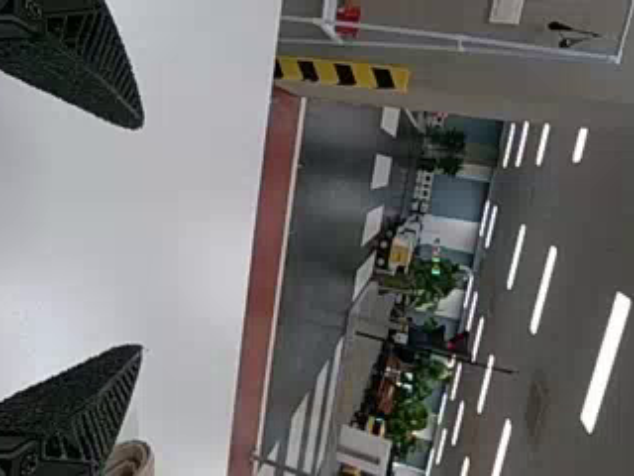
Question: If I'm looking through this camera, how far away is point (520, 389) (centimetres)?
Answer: 582.1 centimetres

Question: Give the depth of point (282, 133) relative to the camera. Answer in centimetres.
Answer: 297.3 centimetres

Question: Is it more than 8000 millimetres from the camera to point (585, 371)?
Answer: No

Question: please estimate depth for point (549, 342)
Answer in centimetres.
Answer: 517.8 centimetres

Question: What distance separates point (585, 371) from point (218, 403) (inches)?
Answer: 177.2 inches

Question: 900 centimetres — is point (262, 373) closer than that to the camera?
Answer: Yes

